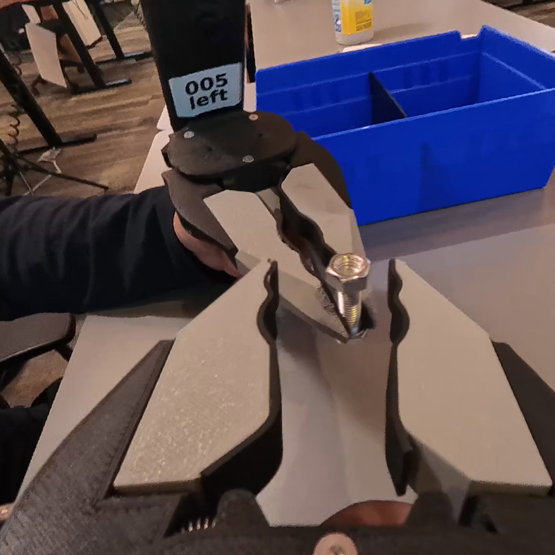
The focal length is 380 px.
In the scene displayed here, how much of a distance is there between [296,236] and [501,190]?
0.256 m

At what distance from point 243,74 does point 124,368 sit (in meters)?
0.228

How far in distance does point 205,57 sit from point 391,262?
14.7 centimetres

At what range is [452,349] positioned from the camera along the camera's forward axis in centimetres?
8.4

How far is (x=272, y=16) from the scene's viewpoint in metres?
1.213

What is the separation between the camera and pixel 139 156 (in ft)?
8.627

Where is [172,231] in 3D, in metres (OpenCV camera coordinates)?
(-0.082, -0.036, 0.327)

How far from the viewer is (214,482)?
0.211 ft

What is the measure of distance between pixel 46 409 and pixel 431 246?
49.7 cm

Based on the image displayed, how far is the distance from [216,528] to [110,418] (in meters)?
0.033

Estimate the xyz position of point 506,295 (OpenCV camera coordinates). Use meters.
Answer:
(0.181, 0.014, 0.271)

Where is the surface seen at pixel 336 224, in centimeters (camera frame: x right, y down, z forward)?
(3.1, -2.6, 18.5)

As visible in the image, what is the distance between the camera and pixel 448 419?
67 mm

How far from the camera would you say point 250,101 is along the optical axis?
707 millimetres

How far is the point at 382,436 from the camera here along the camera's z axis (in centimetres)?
22.0

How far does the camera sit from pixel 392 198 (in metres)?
0.351

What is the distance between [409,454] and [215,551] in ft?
0.119

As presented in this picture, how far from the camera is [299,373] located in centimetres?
26.8
